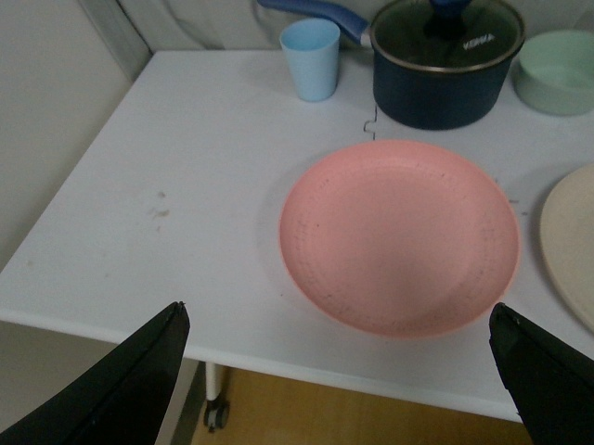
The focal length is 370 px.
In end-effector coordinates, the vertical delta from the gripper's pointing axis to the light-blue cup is 2.3 centimetres up.
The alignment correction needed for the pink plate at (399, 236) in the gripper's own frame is 9.8 centimetres right and 13.2 centimetres down.
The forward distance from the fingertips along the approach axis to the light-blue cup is 42.7 centimetres.
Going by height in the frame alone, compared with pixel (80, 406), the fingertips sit higher.
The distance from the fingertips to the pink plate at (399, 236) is 30.0 centimetres.
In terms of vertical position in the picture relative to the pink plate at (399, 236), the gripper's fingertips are further down.
